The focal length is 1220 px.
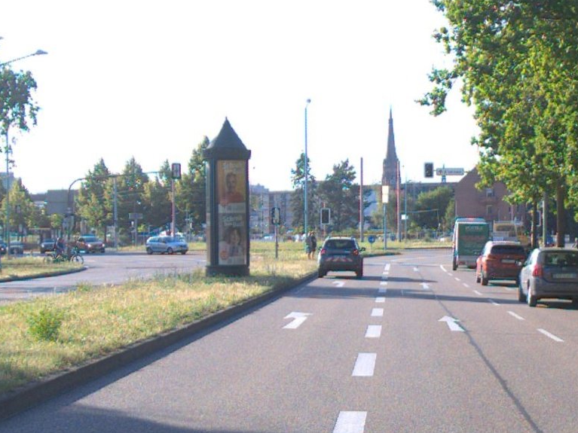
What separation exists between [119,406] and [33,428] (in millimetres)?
1413

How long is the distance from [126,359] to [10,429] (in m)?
5.11

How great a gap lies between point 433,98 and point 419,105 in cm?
48

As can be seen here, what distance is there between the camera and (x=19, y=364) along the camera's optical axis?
40.0 ft

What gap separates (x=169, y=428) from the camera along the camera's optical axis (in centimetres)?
1013

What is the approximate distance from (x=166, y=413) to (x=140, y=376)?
2980mm

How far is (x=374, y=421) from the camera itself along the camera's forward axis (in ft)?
34.3

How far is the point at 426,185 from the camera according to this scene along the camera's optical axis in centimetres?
7692

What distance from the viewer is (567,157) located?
4027 centimetres

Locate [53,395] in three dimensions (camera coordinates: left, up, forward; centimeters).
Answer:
(226, -165, 1188)

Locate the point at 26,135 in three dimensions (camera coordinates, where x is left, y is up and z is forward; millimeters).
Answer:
(11628, 3445, 55158)

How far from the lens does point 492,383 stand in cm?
1328

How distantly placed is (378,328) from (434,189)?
56.7 meters

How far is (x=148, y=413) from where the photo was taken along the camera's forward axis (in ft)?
36.3

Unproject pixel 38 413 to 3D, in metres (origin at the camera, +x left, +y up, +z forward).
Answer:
(2.22, -1.66, 10.91)

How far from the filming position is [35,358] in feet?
43.7

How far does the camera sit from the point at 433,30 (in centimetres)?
3077
